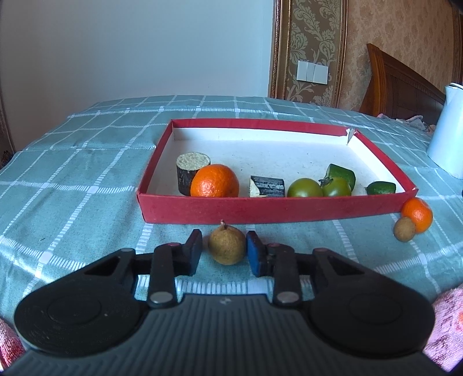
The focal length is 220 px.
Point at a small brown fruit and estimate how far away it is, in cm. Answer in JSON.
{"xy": [227, 242], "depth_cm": 13.2}
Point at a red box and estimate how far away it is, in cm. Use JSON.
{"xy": [253, 146], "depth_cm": 30.7}
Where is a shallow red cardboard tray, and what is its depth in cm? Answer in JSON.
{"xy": [174, 208], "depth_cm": 16.5}
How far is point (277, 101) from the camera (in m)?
0.580
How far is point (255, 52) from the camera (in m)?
0.732
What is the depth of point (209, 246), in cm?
13.6
